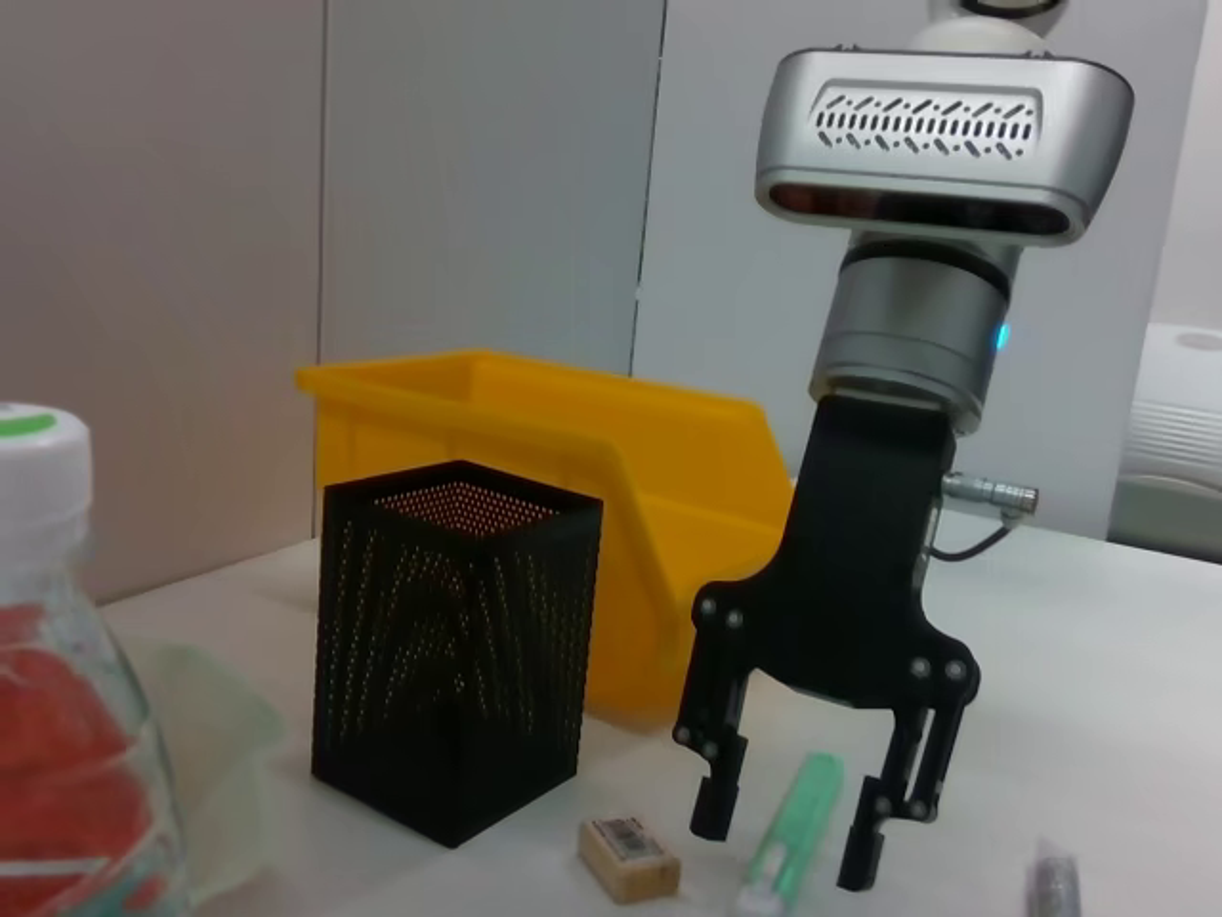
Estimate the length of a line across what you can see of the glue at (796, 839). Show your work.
Real size ≈ 1.7 cm
Opposite edges: (767, 828), (815, 847)
Size in the image = √((815 - 767)² + (847 - 828)²) = 52 px
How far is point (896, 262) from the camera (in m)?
0.35
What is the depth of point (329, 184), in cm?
65.1
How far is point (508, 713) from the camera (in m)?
0.40
